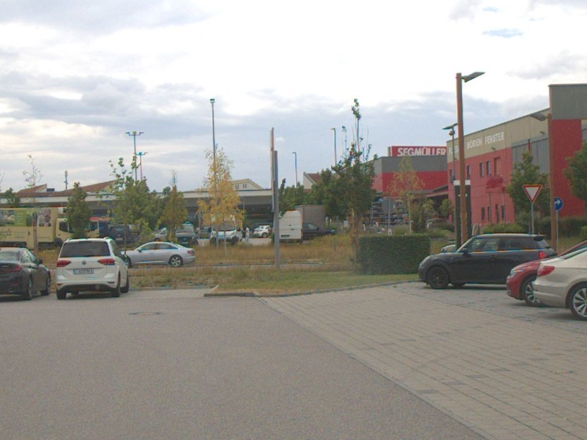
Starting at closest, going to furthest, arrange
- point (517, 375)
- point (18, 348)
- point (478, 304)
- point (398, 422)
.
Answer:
point (398, 422), point (517, 375), point (18, 348), point (478, 304)

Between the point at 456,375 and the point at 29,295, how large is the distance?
18.1 metres

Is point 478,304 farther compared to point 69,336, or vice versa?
point 478,304

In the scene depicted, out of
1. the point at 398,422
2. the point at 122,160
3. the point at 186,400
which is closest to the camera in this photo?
the point at 398,422

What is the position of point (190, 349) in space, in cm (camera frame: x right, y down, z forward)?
(-139, 166, 1266)

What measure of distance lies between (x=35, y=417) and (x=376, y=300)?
14639 millimetres

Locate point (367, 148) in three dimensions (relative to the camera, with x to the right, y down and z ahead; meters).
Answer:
(2.75, -2.55, 35.55)

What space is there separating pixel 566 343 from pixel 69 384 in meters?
7.04

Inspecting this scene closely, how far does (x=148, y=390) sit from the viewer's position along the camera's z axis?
929 cm

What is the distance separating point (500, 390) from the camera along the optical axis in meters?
9.40

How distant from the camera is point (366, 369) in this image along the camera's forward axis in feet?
36.0

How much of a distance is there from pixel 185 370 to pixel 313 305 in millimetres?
10244

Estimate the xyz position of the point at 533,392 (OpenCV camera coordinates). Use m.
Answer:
(2.32, 1.59, 9.27)

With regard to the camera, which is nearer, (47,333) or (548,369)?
(548,369)

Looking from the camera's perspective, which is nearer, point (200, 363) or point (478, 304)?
point (200, 363)

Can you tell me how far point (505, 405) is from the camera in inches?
341

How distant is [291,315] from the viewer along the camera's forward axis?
18.6 metres

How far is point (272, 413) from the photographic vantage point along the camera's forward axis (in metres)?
8.13

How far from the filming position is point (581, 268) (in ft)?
54.9

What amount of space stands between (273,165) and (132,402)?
33.8 metres

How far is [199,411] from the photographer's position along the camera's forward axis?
26.9ft

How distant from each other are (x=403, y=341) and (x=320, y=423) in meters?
6.19

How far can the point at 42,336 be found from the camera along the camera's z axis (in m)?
14.2
